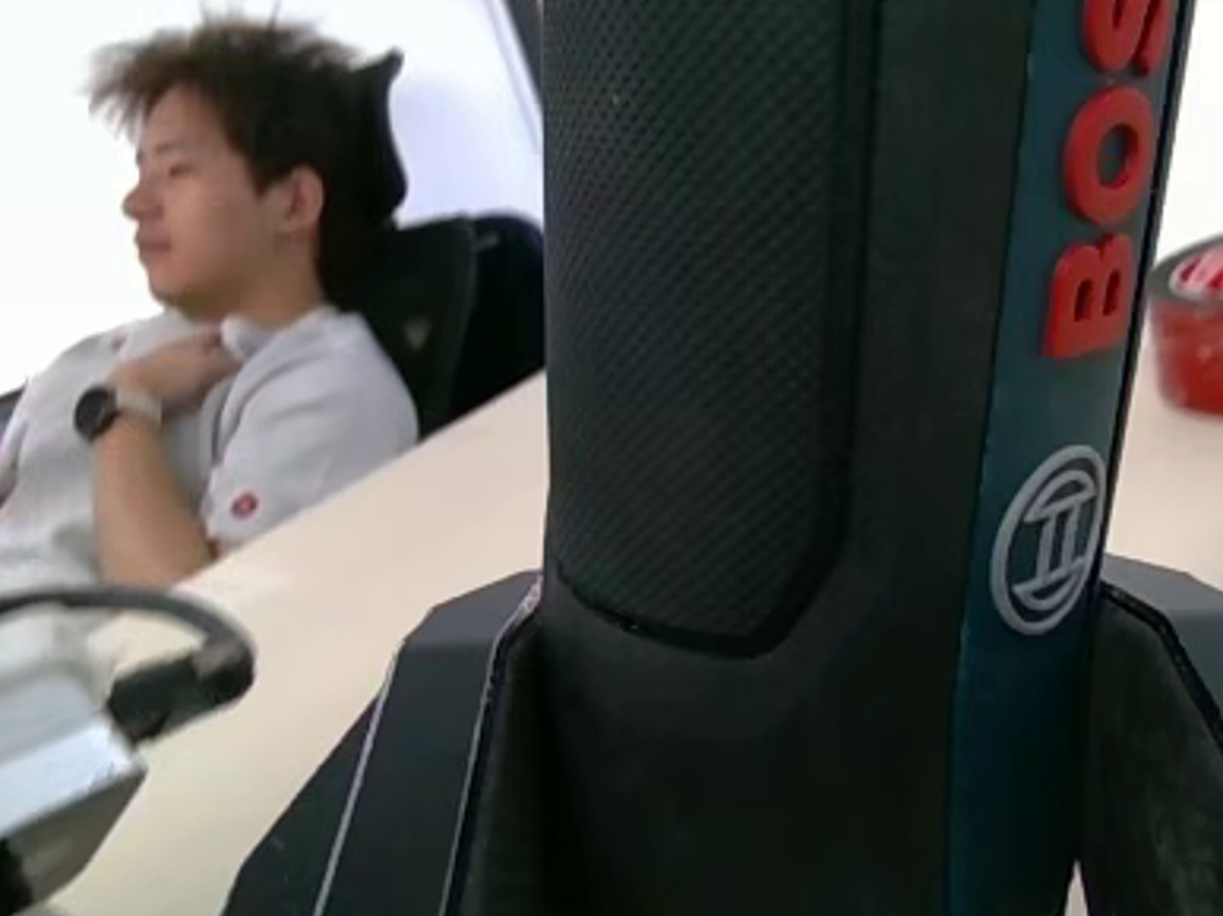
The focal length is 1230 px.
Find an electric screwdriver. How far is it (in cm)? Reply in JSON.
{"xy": [861, 55], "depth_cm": 5.8}
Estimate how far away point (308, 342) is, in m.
1.02
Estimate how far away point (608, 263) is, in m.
0.07
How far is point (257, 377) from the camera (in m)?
1.00
